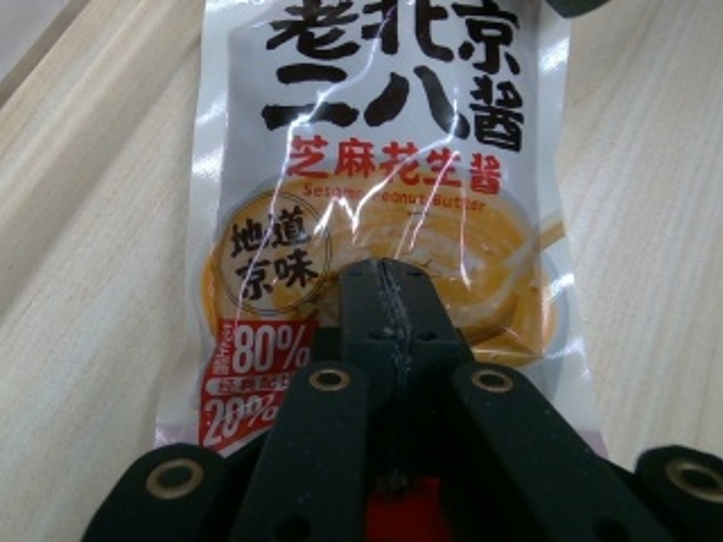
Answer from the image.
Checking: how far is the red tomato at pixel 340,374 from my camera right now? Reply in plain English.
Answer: I can't tell, because I don't see any red tomato.
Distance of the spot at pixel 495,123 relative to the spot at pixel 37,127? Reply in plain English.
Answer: The vector from the spot at pixel 37,127 to the spot at pixel 495,123 has a length of 10.8 cm.
